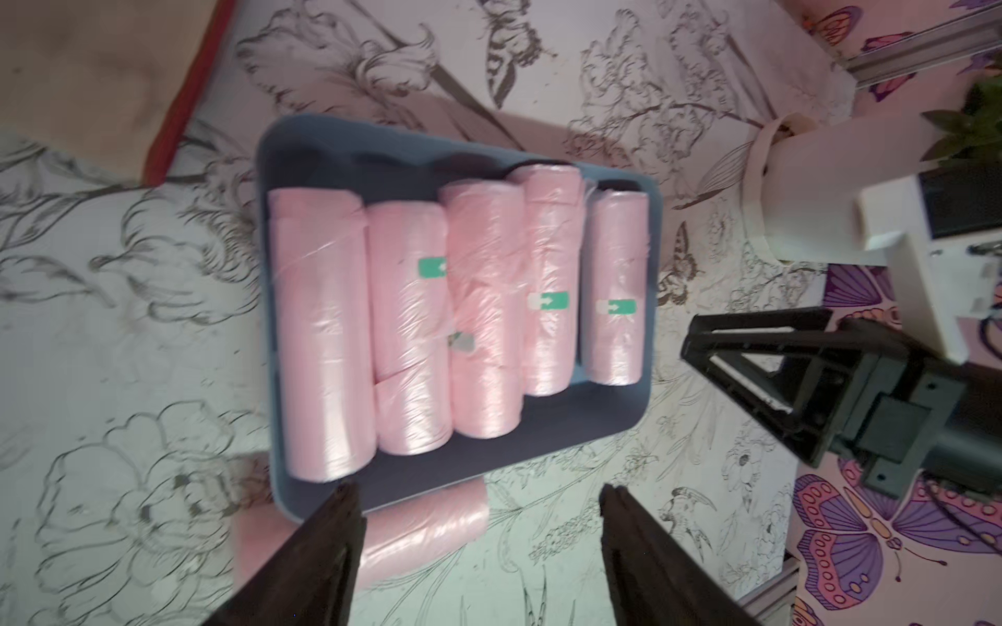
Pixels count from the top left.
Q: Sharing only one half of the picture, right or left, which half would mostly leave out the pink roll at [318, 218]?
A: right
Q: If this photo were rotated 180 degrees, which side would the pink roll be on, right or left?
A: right
